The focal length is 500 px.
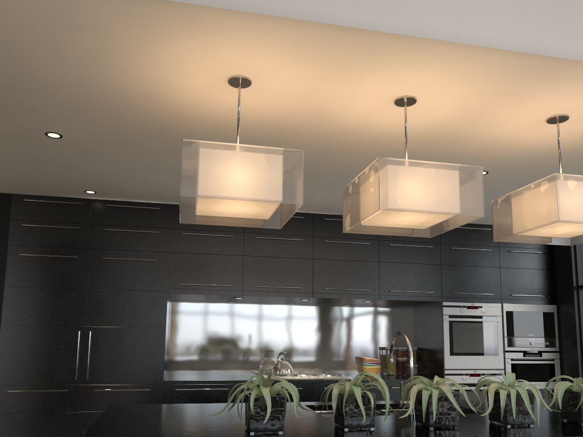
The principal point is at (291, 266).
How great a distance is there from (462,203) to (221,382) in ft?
10.3

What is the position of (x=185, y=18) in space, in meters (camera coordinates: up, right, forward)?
(1.01, -0.43, 2.05)

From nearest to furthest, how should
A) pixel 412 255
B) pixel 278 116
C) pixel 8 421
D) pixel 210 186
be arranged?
pixel 210 186
pixel 278 116
pixel 8 421
pixel 412 255

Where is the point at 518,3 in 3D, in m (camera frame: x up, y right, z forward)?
(1.20, 1.04, 2.29)

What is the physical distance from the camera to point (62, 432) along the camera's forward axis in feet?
14.6

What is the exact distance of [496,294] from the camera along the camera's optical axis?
5.54 meters

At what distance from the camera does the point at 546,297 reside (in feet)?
18.6

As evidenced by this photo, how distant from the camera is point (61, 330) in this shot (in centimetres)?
456

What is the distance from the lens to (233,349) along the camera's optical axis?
554cm

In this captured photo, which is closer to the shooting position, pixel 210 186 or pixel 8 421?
pixel 210 186

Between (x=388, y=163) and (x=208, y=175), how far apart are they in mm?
838

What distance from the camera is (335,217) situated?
5.26 metres

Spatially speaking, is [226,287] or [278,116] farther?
[226,287]

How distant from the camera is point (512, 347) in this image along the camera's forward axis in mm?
5491

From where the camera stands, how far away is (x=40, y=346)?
451 centimetres

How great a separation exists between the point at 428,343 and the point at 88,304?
11.8ft

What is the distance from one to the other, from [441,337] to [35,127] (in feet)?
13.9

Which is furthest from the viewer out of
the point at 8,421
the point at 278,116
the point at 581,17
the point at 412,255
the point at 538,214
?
the point at 412,255

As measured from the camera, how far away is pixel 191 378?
4.95 m

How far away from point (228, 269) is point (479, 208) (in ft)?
9.73

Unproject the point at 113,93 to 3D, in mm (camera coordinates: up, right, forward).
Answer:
(930, -953, 2691)

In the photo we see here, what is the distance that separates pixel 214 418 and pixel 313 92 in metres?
1.73

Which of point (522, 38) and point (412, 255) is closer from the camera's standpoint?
point (522, 38)
